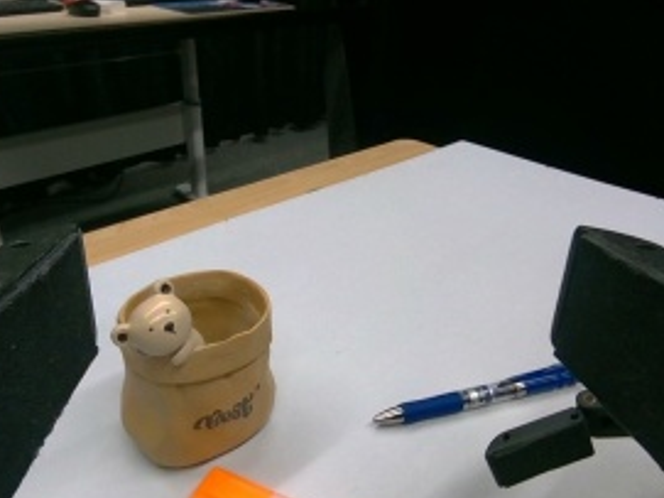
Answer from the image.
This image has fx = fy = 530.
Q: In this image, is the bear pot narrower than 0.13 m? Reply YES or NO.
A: YES
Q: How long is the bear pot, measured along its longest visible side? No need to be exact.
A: around 0.10 m
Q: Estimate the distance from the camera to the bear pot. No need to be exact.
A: Its depth is about 0.25 m.
